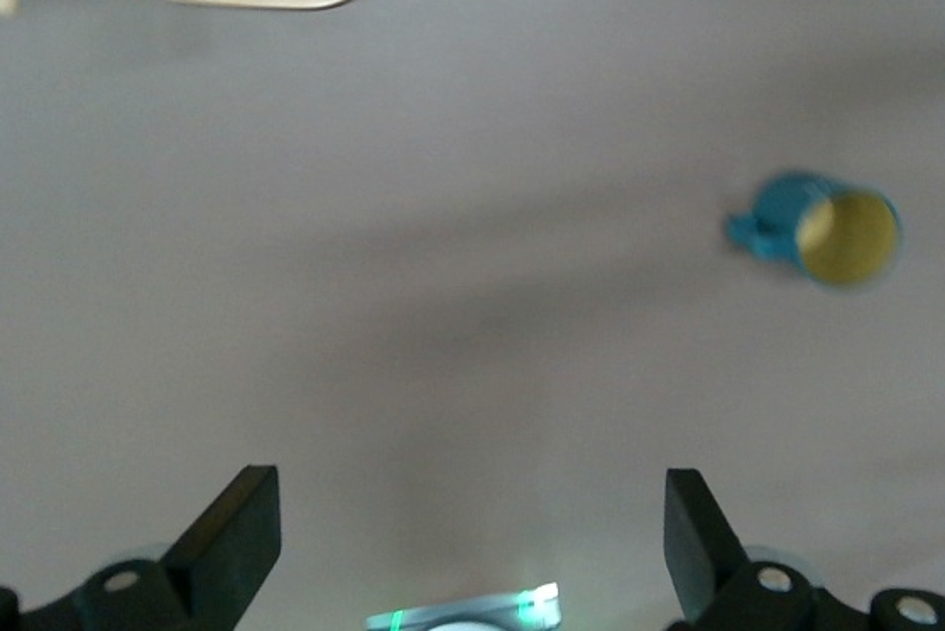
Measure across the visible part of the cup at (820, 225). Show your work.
True size ≈ 11.5 cm
Opposite edges: (755, 200), (895, 255)
Apparent size = sqrt((895 - 755)^2 + (255 - 200)^2) = 150 px
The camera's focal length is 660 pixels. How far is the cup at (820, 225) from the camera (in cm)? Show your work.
Depth = focal length * true size / apparent size = 660 * 11.5 / 150 = 50.6 cm
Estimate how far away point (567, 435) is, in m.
0.62
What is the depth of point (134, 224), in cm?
55.0
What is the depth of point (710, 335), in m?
0.61
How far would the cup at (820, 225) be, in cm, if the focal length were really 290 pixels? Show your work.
Depth = focal length * true size / apparent size = 290 * 11.5 / 150 = 22.2 cm
